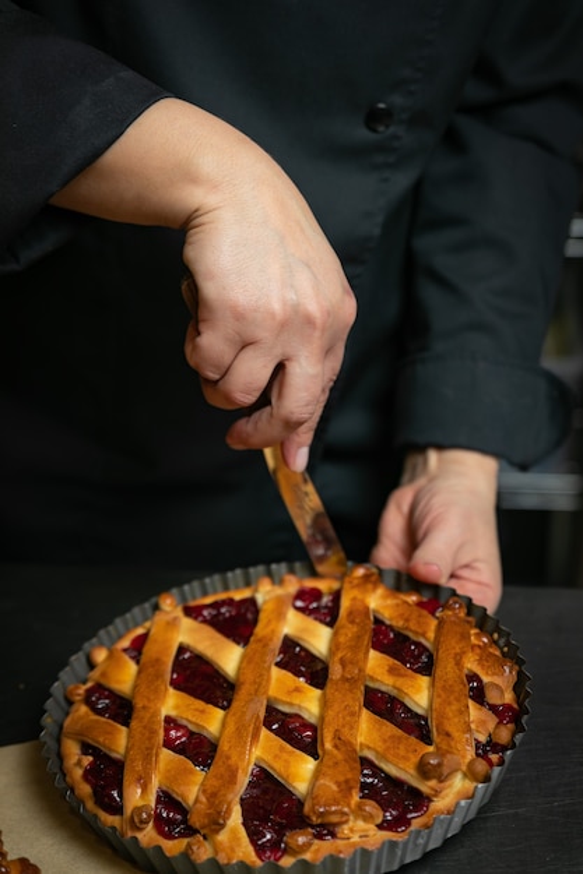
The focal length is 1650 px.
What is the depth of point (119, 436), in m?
1.12
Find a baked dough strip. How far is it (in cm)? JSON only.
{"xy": [343, 707], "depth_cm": 84.3}
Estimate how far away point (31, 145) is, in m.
0.84
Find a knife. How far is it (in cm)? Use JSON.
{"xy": [308, 515], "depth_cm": 97.4}
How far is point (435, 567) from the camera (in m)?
0.96
